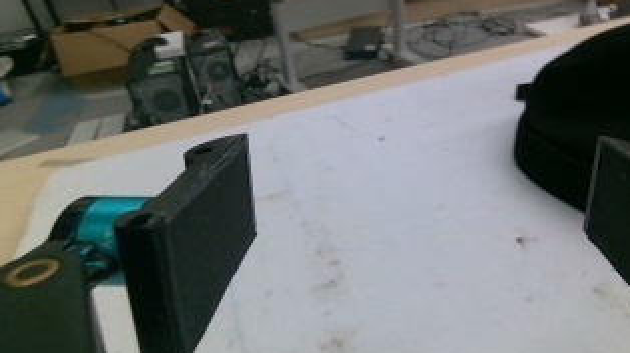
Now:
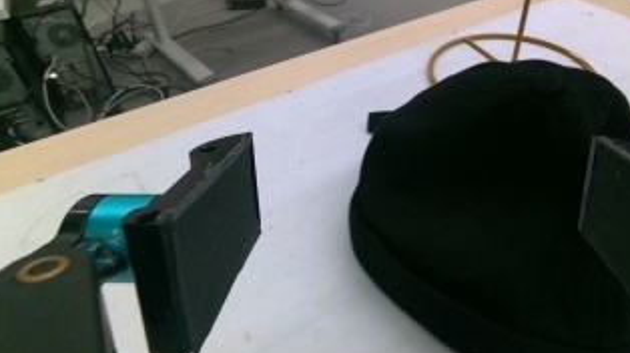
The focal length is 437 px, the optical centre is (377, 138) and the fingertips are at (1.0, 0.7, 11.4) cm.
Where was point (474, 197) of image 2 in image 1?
[626, 111]
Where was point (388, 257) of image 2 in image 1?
[553, 151]
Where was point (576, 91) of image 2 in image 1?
out of view
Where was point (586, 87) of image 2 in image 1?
out of view
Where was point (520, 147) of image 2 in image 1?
out of view
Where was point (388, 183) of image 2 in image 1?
[549, 109]
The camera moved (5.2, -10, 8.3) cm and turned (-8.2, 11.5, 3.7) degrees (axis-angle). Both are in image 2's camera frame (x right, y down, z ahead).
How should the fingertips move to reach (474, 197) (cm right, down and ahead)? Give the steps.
In image 1: (626, 111)
Lens distortion: small
With the camera's turn undone = (626, 111) rotated by (8.2, -11.5, -3.7) degrees = (520, 40)
Shift in y = 40 - 197 = -157 px
Pixels from centre = 40 - 138 = -98 px
Depth = (focal length · move down - pixels from centre · move ahead) / shift = (437 · (-10) - (-98) · 8.3) / (-157) = (-4370 - (-813.4)) / (-157) = -3556.6 / (-157) = 22.7 cm
Right of the camera = (x - centre x) · depth / focal length = (474 - 377) · 22.7 / 437 = 5.0 cm
Down from the camera = (y - centre y) · depth / focal length = (197 - 138) · 22.7 / 437 = 3.1 cm
Offset = (right, down, depth) - fingertips = (5.0, 3.1, 22.7) - (1.0, 0.7, 11.4) = (4.0, 2.4, 11.3) cm
Between the fingers? no
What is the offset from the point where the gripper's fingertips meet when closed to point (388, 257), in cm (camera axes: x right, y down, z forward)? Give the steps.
In image 1: (553, 151)
Lens distortion: small
With the camera's turn undone = (553, 151) rotated by (8.2, -11.5, -3.7) degrees = (457, 81)
Shift in y = 81 - 257 = -176 px
Pixels from centre = 81 - 138 = -57 px
Depth = (focal length · move down - pixels from centre · move ahead) / shift = (437 · (-10) - (-57) · 8.3) / (-176) = (-4370 - (-473.1)) / (-176) = -3896.9 / (-176) = 22.1 cm
Right of the camera = (x - centre x) · depth / focal length = (388 - 377) · 22.1 / 437 = 0.6 cm
Down from the camera = (y - centre y) · depth / focal length = (257 - 138) · 22.1 / 437 = 6.0 cm
Offset = (right, down, depth) - fingertips = (0.6, 6.0, 22.1) - (1.0, 0.7, 11.4) = (-0.4, 5.3, 10.7) cm
Between the fingers? no
